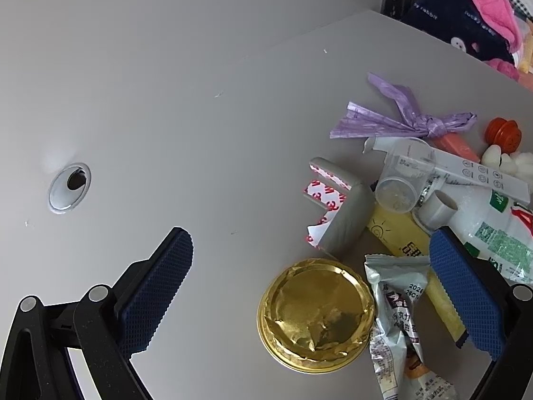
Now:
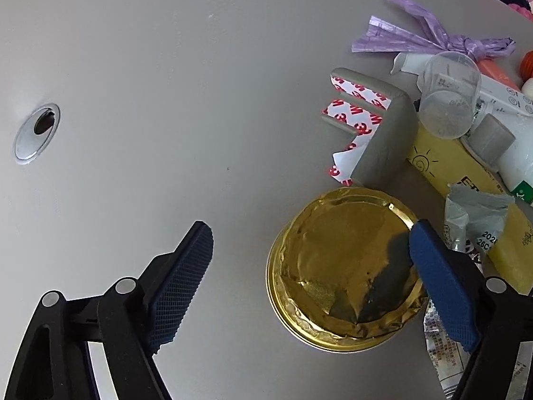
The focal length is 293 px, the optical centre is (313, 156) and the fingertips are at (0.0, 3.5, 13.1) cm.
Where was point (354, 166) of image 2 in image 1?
[320, 238]
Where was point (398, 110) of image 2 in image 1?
[355, 195]
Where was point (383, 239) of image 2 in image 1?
[336, 295]
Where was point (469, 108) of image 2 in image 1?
[414, 190]
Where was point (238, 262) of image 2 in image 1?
[234, 306]
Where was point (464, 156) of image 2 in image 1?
[412, 226]
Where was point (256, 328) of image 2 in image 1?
[249, 358]
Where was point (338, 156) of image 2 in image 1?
[312, 228]
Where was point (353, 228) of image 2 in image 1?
[315, 287]
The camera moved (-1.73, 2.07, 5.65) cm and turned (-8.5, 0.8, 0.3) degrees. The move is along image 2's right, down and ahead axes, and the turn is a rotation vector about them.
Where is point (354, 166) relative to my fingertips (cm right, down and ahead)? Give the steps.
Same point in image 1: (320, 238)
Lens distortion: small
With the camera's turn undone = (320, 238) rotated by (8.5, -0.8, -0.3) degrees = (316, 193)
Parallax in x = 316 - 354 = -38 px
Pixels from centre = 316 - 313 = 3 px
Depth = (focal length * move right - pixels from centre * move ahead) / parallax = (293 * (-1.73) - 3 * 5.65) / (-38) = (-506.89 - 16.95) / (-38) = -523.84 / (-38) = 13.8 cm
Right of the camera = (x - centre x) * depth / focal length = (354 - 313) * 13.8 / 293 = 1.9 cm
Down from the camera = (y - centre y) * depth / focal length = (166 - 156) * 13.8 / 293 = 0.5 cm
From the fingertips = (right, down, depth) - fingertips = (1.9, 0.5, 13.8) - (0.0, 3.5, 13.1) = (1.9, -3.0, 0.7) cm
Between the fingers? no
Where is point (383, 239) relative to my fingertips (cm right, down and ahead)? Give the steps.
Same point in image 1: (336, 295)
Lens distortion: noticeable, but triangulation still works here
With the camera's turn undone = (336, 295) rotated by (8.5, -0.8, -0.3) degrees = (331, 245)
Parallax in x = 331 - 383 = -52 px
Pixels from centre = 331 - 313 = 18 px
Depth = (focal length * move right - pixels from centre * move ahead) / parallax = (293 * (-1.73) - 18 * 5.65) / (-52) = (-506.89 - 101.7) / (-52) = -608.59 / (-52) = 11.7 cm
Right of the camera ~ 2.9 cm
Down from the camera ~ 3.5 cm
From the fingertips = (right, down, depth) - fingertips = (2.9, 3.5, 11.7) - (0.0, 3.5, 13.1) = (2.9, 0.0, -1.4) cm
Between the fingers? maybe
